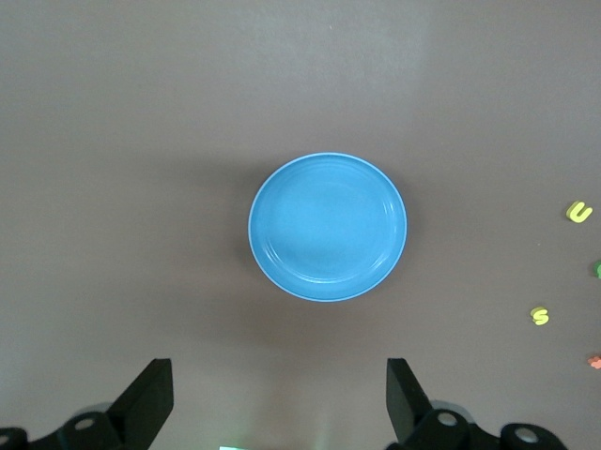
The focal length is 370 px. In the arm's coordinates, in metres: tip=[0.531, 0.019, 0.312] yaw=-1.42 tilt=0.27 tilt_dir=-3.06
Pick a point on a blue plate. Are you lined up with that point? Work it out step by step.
Blue plate: pixel (329, 217)
Spot straight below the gripper: (299, 190)
Offset right in the image ≈ 0.038 m
Offset up in the image ≈ -0.036 m
Image right, in the arm's axes = (cos(yaw), sin(yaw)) = (cos(-1.42), sin(-1.42)) = (0.150, -0.989)
Image up, in the arm's axes = (-sin(yaw), cos(yaw)) = (0.989, 0.150)
Move = offset right × image right + offset up × image up = 0.038 × (0.150, -0.989) + (-0.036) × (0.989, 0.150) = (-0.030, -0.043) m
New position = tip + move = (0.531, 0.019) + (-0.030, -0.043) = (0.501, -0.024) m
Length of the move = √((-0.030)² + (-0.043)²) = 0.052 m
Lined up (within 0.02 m)? 0.052 ≥ 0.02, so no
